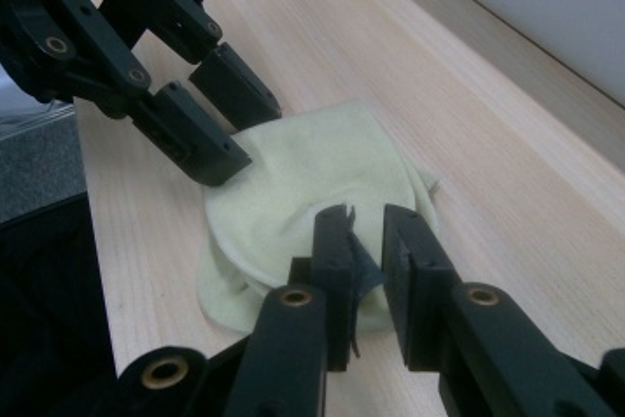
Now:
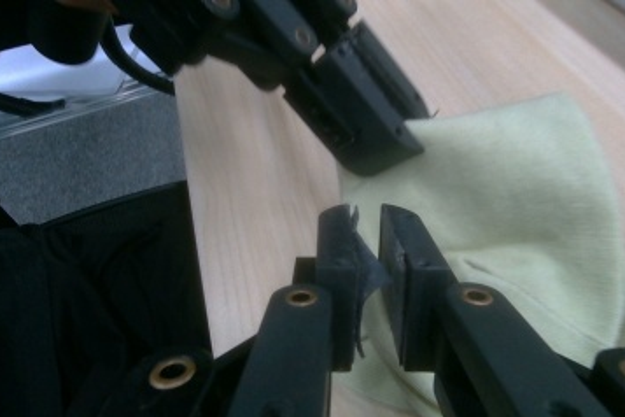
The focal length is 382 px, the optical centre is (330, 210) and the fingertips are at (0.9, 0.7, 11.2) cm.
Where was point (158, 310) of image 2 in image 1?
[81, 297]
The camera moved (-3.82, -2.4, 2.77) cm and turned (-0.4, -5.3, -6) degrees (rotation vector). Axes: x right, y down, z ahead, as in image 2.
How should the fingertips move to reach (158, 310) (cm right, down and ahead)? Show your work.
Same point in image 1: (81, 297)
Lens distortion: small
Without the rotation = (81, 297) rotated by (0.4, 5.3, 6) degrees = (122, 266)
Disparity in y = 266 - 310 = -44 px
Pixels from centre = 266 - 210 = 56 px
Depth = (focal length * move down - pixels from centre * move ahead) / disparity = (382 * (-2.4) - 56 * 2.77) / (-44) = (-916.8 - 155.12) / (-44) = -1071.92 / (-44) = 24.4 cm
Right of the camera: about -11.0 cm
Down from the camera: about 6.5 cm
From the fingertips = (right, down, depth) - fingertips = (-11.0, 6.5, 24.4) - (0.9, 0.7, 11.2) = (-11.9, 5.8, 13.2) cm
Between the fingers? no
